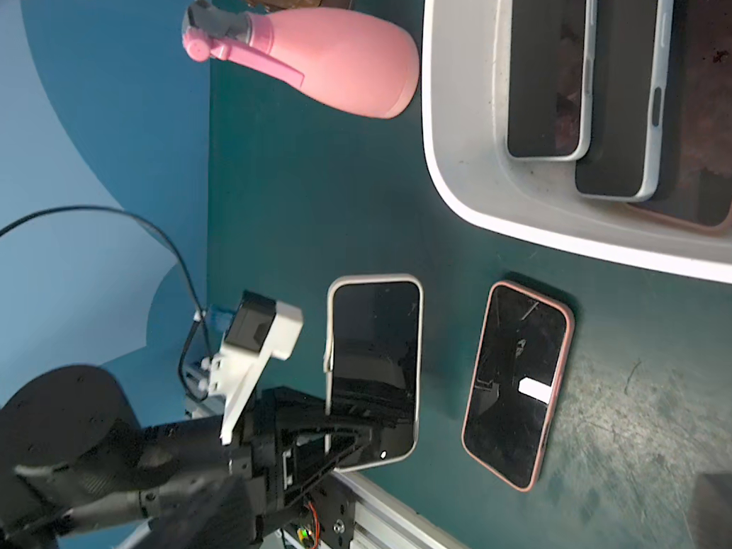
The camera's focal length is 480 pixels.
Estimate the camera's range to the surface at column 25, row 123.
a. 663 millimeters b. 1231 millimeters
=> a
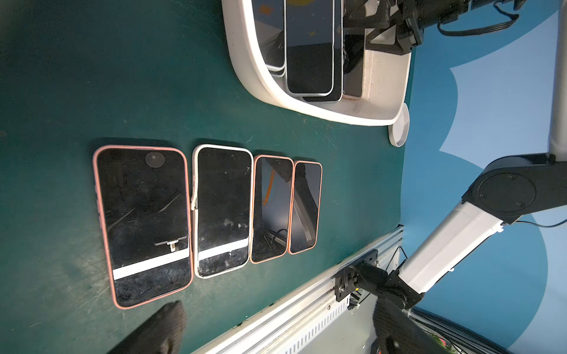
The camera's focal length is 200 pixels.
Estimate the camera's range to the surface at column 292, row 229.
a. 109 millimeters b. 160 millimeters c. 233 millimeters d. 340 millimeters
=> d
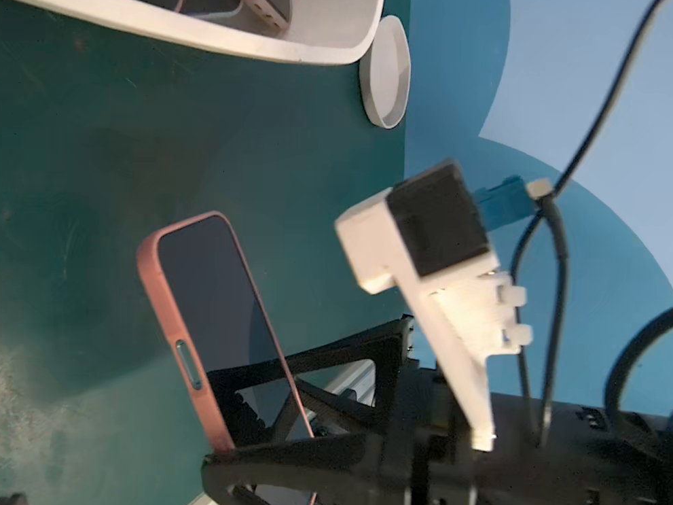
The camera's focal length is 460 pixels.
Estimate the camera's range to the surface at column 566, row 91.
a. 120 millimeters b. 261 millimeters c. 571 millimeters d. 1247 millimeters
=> c
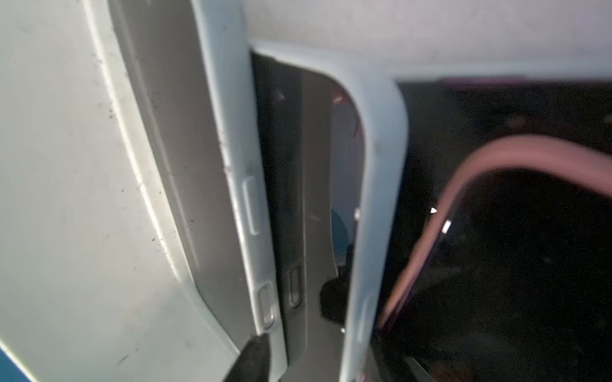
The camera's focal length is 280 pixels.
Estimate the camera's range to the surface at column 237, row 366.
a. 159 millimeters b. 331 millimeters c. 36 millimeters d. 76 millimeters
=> d
